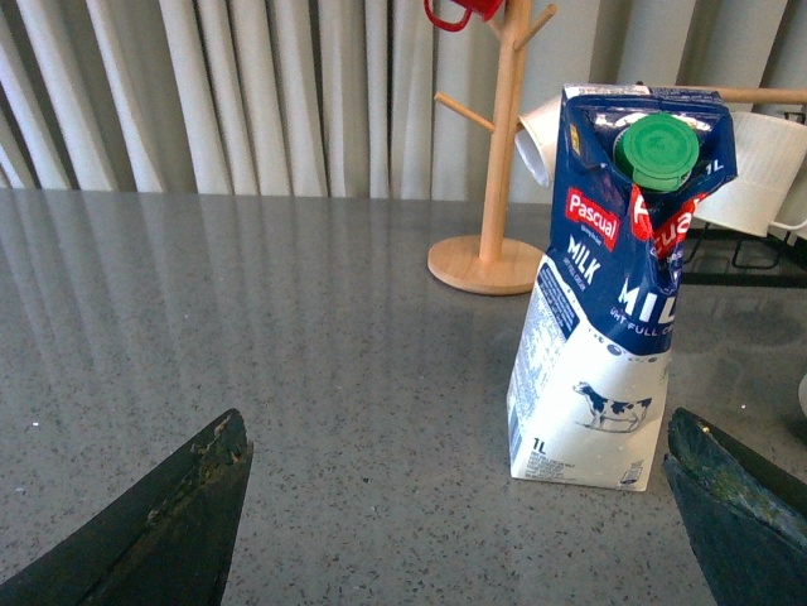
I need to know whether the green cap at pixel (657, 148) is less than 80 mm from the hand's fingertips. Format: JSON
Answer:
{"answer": false}
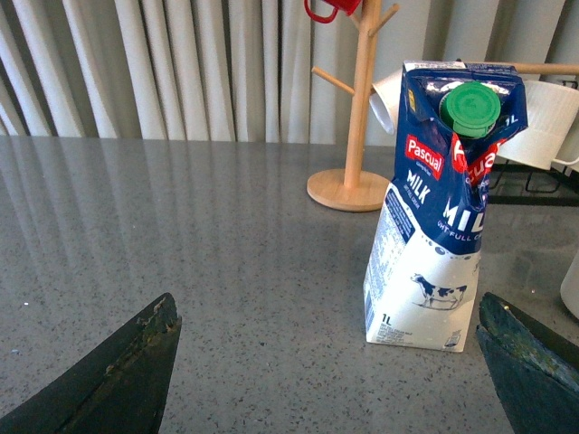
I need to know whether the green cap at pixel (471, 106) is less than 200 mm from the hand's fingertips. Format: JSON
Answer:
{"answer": true}
